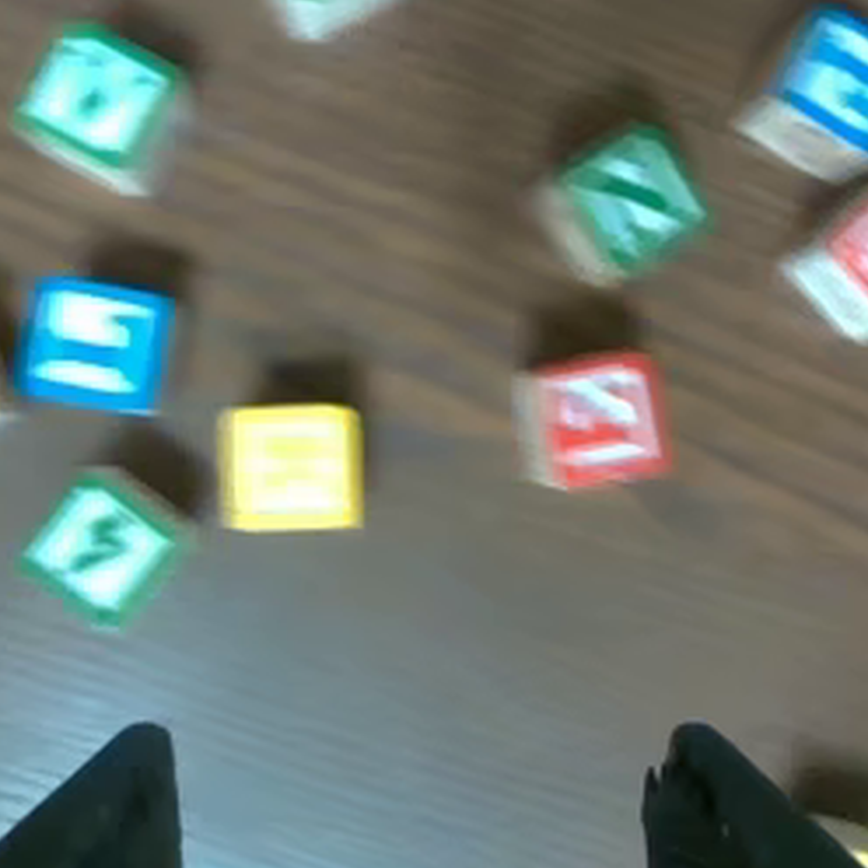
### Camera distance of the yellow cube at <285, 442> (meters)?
roughly 0.284 meters

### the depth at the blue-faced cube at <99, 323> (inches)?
roughly 11.1 inches

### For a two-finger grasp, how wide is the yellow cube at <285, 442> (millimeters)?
roughly 34 millimeters

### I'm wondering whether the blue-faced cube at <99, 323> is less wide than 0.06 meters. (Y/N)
Y

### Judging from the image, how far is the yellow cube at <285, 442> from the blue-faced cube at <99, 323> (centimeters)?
roughly 5.4 centimeters

